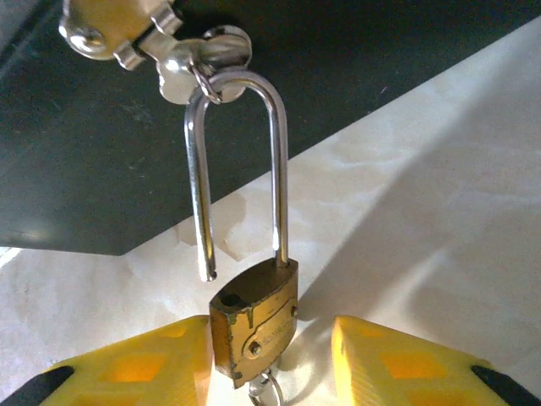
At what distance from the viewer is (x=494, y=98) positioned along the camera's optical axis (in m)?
0.093

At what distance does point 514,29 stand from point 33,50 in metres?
0.120

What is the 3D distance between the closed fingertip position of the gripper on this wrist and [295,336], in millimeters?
20

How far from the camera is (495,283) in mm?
85

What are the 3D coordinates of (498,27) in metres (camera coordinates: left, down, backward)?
(-0.063, -0.050, -0.091)

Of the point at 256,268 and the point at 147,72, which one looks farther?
the point at 256,268

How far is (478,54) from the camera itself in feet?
0.321

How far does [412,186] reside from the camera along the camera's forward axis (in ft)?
0.329

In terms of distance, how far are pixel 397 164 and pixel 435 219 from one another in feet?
0.067

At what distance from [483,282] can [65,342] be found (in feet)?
0.651

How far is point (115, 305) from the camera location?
0.163 meters

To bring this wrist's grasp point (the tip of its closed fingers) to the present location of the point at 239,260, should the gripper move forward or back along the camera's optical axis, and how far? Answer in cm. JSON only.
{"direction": "forward", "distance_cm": 3.5}

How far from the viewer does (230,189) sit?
0.135 meters

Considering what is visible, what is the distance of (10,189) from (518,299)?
0.142 metres

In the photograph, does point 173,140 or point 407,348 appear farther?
point 173,140

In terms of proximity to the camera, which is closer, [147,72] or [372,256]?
[147,72]

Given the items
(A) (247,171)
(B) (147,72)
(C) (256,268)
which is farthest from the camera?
(A) (247,171)

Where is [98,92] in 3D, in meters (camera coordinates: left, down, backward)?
(0.038, -0.025, -0.073)

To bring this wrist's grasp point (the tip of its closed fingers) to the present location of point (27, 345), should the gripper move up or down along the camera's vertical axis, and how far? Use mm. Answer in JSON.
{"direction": "down", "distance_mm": 48}

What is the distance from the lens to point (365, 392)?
6.5cm

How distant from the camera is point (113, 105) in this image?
7.7 centimetres

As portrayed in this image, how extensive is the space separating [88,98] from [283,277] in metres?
0.065

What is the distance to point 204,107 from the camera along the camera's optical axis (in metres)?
0.072

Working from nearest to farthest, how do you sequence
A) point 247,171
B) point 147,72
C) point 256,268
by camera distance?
point 147,72
point 256,268
point 247,171

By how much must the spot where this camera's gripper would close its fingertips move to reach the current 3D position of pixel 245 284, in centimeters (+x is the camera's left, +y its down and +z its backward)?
(0.7, -1.4, 0.4)

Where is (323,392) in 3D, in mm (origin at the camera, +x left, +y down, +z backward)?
(-16, 58, -102)

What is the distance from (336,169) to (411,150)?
0.97 inches
